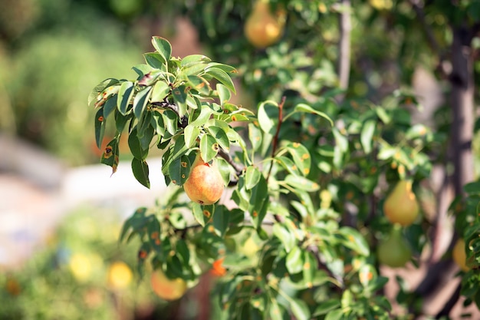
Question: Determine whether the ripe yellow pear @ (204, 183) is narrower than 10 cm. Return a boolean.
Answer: true

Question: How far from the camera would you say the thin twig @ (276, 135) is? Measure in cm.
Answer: I'd say 146.5 cm.

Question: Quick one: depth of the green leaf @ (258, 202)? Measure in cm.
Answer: The depth is 138.2 cm.

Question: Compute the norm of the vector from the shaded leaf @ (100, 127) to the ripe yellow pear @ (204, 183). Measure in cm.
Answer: Somewhere around 17.0 cm.

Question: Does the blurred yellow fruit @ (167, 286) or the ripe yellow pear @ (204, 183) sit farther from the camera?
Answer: The blurred yellow fruit is deeper.

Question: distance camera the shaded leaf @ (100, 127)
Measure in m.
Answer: I'd say 1.235 m.

